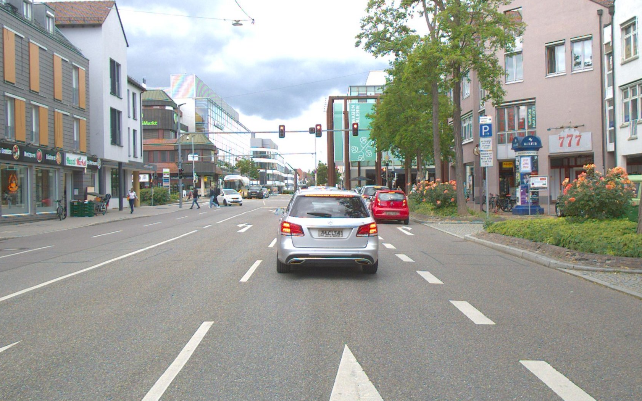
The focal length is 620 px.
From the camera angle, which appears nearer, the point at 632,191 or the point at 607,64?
the point at 632,191

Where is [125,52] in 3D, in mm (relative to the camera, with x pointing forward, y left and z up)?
(44423, 14062, 10185)

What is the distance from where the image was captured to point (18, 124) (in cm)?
2810

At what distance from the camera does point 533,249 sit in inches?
563

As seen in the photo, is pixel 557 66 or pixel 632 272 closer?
pixel 632 272

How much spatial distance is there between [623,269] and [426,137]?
26689 millimetres

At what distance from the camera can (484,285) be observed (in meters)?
9.87

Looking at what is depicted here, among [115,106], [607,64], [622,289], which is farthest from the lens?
[115,106]

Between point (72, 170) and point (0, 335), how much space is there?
30.1 metres

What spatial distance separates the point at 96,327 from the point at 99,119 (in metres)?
35.7

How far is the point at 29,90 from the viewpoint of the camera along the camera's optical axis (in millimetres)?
29191

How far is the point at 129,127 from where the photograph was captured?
53.5 meters

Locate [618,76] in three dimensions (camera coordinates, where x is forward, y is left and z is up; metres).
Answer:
(35.53, -17.38, 6.89)

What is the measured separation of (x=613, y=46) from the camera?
35855 millimetres

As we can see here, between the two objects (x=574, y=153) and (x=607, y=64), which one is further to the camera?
(x=574, y=153)

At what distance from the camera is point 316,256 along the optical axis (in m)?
10.1

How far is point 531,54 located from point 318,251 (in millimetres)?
38084

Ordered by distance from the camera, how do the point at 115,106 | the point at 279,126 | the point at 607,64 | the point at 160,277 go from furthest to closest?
the point at 279,126, the point at 115,106, the point at 607,64, the point at 160,277

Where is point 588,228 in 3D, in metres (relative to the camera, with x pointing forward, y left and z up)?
(13.68, -5.98, -0.60)

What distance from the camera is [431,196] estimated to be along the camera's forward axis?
1223 inches

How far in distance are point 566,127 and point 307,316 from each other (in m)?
38.7

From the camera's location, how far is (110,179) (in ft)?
160

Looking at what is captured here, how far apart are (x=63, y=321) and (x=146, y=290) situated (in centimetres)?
206
